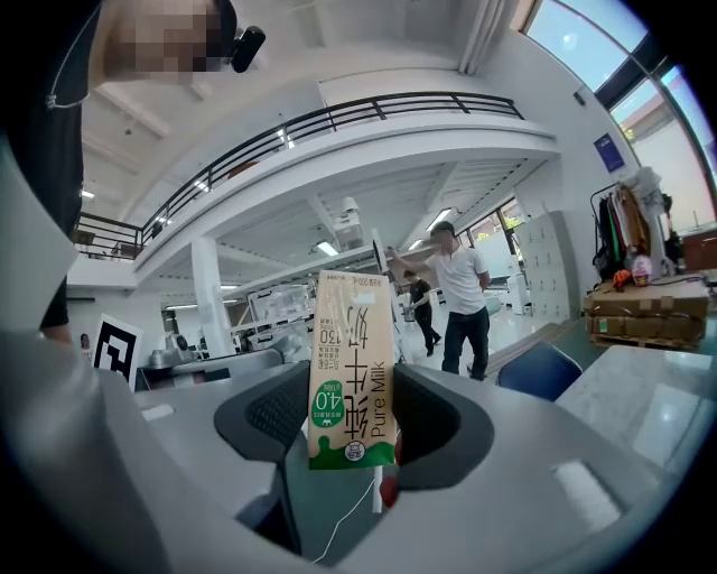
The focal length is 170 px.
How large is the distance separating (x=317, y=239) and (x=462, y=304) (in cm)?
303.6

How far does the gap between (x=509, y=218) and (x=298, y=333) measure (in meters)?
4.686

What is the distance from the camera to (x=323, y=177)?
1.451 m

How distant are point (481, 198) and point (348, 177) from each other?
3.713 meters

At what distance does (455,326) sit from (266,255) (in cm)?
376.0

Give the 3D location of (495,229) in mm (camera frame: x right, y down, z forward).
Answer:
(3577, -1325, 3506)

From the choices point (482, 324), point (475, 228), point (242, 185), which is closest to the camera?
point (482, 324)

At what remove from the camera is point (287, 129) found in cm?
170.8

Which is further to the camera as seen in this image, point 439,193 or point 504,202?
point 504,202

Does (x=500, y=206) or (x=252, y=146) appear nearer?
(x=252, y=146)

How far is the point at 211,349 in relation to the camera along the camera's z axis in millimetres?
1513

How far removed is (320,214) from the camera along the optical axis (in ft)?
7.515

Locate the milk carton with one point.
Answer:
[350, 369]

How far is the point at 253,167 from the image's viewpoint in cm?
143.6

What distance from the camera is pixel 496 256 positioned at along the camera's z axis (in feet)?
12.329

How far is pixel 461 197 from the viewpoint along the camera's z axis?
121.04 inches

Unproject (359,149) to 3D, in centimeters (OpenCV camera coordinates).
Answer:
(3.5, -127.9, 140.9)

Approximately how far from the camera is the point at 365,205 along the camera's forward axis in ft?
8.784
